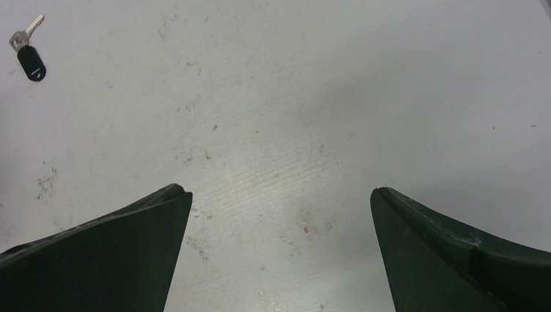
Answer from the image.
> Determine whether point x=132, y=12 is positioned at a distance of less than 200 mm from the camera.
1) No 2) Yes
1
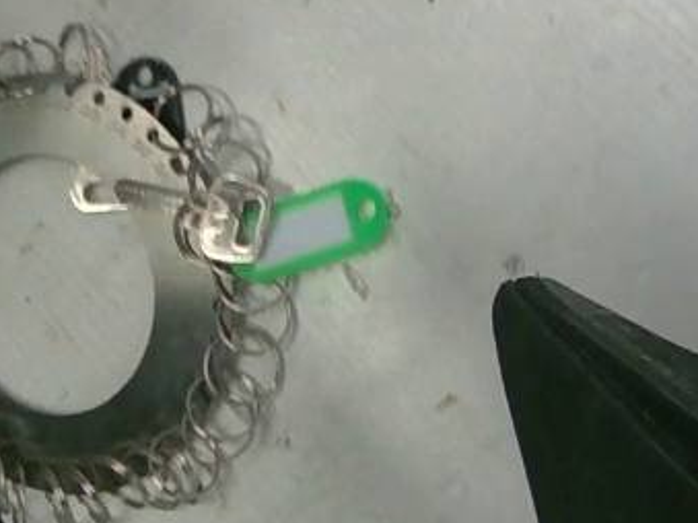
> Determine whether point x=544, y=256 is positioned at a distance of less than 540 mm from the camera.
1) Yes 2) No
1
